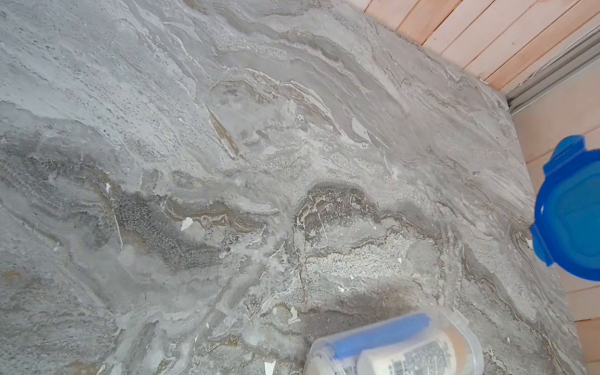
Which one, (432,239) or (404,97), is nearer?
(432,239)

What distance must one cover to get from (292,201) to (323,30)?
0.837 feet

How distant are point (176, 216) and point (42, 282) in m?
0.095

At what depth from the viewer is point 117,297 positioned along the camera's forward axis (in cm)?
24.4

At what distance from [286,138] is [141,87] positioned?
0.464ft

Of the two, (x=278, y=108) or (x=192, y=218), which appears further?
(x=278, y=108)

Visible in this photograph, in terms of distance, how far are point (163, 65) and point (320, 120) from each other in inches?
6.76

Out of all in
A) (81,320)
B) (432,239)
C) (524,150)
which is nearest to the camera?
(81,320)

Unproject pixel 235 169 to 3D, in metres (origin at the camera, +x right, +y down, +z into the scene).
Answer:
(-0.060, -0.014, 0.333)

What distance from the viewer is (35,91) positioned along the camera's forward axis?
278 millimetres

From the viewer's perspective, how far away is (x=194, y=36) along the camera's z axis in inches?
14.78

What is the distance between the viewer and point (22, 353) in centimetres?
20.8

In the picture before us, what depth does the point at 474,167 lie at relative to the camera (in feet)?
1.817

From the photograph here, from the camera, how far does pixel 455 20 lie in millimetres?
622

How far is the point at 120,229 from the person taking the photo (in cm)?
26.4

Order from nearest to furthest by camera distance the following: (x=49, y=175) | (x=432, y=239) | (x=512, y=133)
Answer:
(x=49, y=175) → (x=432, y=239) → (x=512, y=133)

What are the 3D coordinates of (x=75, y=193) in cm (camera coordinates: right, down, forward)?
(-16.2, 0.6, 26.0)

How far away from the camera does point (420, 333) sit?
0.285m

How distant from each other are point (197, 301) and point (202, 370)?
4.7cm

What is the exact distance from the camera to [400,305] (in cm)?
36.5

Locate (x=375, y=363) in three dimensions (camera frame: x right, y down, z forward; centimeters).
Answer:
(5.8, 12.7, 25.4)

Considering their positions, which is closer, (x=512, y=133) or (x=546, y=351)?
(x=546, y=351)

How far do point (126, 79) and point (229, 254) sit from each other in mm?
167
